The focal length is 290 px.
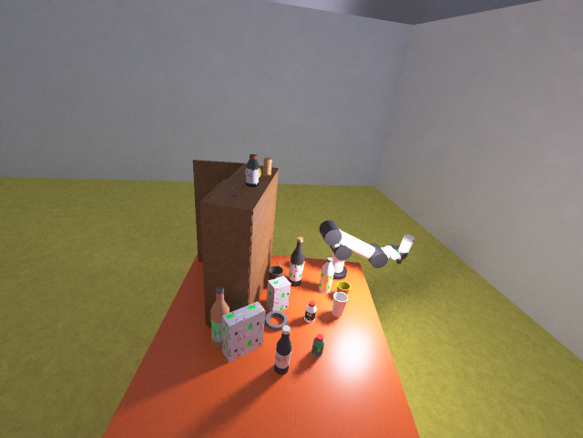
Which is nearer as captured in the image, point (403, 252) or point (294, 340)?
point (294, 340)

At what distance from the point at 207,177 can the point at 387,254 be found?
111.6 centimetres

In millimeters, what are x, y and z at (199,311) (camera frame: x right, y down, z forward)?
(-455, 455, 1441)

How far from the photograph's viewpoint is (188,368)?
117.3cm

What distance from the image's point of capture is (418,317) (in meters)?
2.494

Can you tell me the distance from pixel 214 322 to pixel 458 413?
164.7 centimetres

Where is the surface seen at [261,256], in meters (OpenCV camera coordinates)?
(-0.144, 0.183, 1.421)

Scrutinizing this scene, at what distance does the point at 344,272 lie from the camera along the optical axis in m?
1.790

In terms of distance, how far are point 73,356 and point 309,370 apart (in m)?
1.619

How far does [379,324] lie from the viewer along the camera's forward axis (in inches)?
58.53

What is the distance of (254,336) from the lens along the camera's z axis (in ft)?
4.066

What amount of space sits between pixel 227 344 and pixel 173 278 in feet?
5.369

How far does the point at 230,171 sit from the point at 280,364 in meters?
0.957

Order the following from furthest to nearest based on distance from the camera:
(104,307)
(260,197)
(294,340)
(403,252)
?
(104,307)
(403,252)
(294,340)
(260,197)

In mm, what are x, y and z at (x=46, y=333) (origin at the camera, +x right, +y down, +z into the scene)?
(-1663, 777, 1993)

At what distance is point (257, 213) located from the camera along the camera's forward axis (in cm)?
115.0

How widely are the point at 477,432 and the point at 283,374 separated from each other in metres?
1.370

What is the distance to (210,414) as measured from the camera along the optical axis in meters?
1.028

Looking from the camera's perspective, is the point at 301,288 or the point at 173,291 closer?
the point at 301,288

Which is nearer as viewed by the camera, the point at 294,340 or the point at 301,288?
the point at 294,340

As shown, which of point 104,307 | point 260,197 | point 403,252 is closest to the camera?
point 260,197

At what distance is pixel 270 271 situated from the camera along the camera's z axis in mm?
1628

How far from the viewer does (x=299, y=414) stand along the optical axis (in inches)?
41.66
